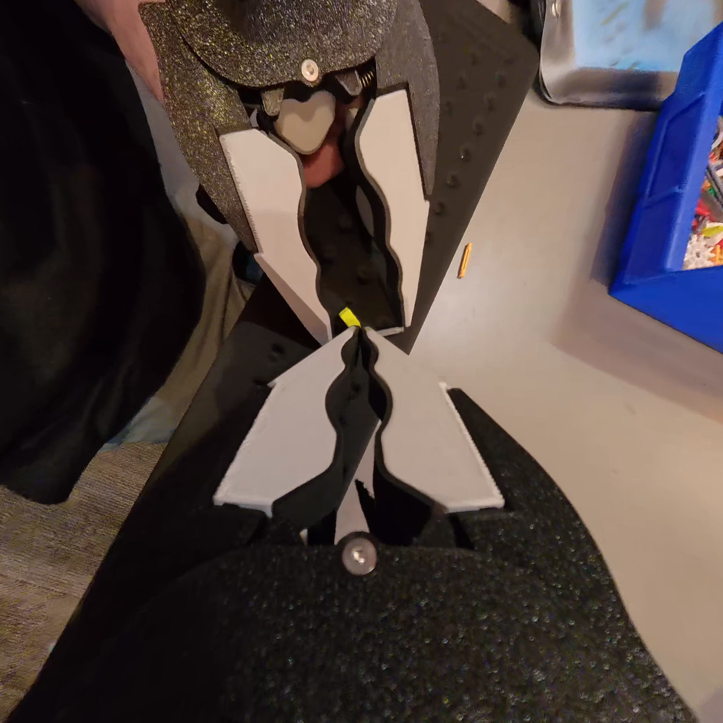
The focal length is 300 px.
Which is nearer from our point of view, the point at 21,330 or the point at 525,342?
the point at 21,330

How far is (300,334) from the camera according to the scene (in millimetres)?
172

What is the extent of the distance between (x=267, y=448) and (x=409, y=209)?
0.12 m

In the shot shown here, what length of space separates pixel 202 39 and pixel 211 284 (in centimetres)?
26.1

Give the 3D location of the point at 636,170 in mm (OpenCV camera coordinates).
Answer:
(236, -164, 260)

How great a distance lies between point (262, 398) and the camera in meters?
0.09

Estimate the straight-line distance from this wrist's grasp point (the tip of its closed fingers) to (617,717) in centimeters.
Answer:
13.3

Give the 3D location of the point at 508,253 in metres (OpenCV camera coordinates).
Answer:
(0.111, -0.081, 0.229)

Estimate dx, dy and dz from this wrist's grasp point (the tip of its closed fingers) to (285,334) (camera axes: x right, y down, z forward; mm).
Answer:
(-43, 0, 17)

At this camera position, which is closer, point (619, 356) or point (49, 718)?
point (49, 718)

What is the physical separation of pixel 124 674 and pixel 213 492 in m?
0.03

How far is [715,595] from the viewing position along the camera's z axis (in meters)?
0.26

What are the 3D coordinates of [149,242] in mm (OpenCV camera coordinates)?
(-176, -98, 251)

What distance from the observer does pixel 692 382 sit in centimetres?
26.3

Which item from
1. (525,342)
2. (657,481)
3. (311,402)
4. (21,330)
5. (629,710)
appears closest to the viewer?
(629,710)

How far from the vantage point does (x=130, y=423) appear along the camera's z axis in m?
0.32

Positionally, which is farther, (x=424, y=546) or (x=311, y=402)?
(x=311, y=402)

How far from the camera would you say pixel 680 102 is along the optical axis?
0.23 metres

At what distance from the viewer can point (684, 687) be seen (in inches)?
9.61

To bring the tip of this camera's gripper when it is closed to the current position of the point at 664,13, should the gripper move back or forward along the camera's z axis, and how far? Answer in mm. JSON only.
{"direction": "forward", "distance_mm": 92}

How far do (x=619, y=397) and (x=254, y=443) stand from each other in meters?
0.29

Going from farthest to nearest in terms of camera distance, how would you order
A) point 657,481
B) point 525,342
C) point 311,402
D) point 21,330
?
point 657,481 → point 525,342 → point 21,330 → point 311,402

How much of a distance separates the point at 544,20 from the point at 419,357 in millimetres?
264

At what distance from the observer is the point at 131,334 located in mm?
240

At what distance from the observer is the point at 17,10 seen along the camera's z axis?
171 millimetres

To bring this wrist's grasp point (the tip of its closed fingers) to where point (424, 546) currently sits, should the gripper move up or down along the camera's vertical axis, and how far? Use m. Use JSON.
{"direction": "down", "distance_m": 0.049}

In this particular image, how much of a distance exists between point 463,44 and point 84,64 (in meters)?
0.26
